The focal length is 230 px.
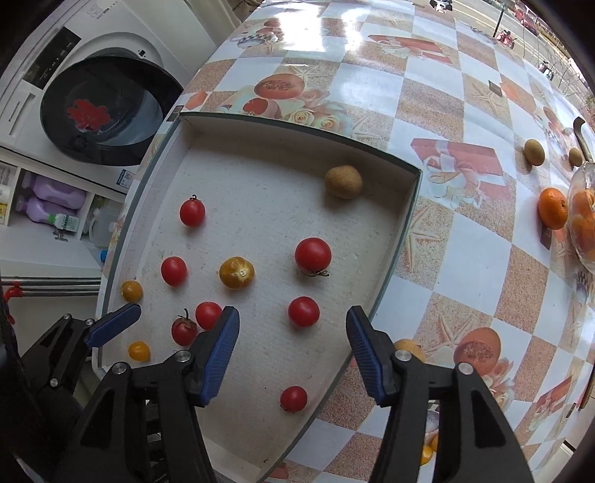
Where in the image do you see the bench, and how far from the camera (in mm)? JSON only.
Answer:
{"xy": [464, 237], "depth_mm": 136}

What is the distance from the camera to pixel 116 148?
0.530 metres

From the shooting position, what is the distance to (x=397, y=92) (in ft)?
0.512

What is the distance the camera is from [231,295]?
0.546ft

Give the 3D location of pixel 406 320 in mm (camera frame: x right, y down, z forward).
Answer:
(80, 47, 141)

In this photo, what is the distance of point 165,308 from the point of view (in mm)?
181

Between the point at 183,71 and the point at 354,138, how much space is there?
104.1cm

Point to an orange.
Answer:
(553, 207)

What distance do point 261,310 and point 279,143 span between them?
12.8 centimetres

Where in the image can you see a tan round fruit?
(409, 345)

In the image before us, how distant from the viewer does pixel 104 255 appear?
0.613 metres

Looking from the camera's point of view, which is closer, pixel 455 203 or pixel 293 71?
pixel 455 203

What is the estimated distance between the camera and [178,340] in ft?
0.513

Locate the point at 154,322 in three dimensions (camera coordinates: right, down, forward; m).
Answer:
(-0.131, 0.066, 0.183)

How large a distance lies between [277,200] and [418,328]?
13.9 cm

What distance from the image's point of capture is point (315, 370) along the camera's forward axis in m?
0.149

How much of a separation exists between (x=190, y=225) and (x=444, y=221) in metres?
0.196

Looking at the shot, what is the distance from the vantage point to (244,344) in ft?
0.527

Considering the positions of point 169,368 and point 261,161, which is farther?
point 261,161

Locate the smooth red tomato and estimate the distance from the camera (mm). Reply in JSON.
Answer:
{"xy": [303, 311], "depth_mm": 140}

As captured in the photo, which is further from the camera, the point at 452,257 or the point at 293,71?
the point at 293,71
